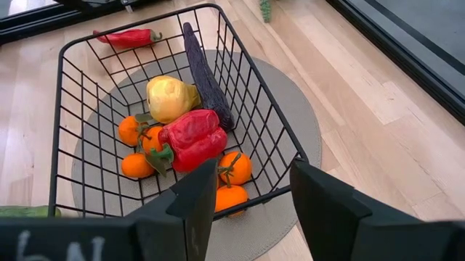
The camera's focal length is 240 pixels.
> Compute the x-y correction (end-effector frame, no approach) needed to point the gripper at the long dark purple vegetable. Measure in m. Reply in plain English.
Needs 0.050 meters to the left and 0.008 meters up to point at the long dark purple vegetable.
> How far must the end effector move forward until its tips are level with the red pepper in m? Reply in plain English.
0.170 meters ahead.
> Tell me the along-axis distance from the gripper's tips to the long dark purple vegetable. Measure in m. Reply in plain English.
About 0.254 meters.
> Ignoring left-right and up-down, how far ahead of the fingers along the tool axis is the yellow fruit in m? Reply in plain English.
Something like 0.220 meters.
> Is the red pepper left or right of the gripper, and by how much in m? Reply in plain English.
0.060 meters to the left.
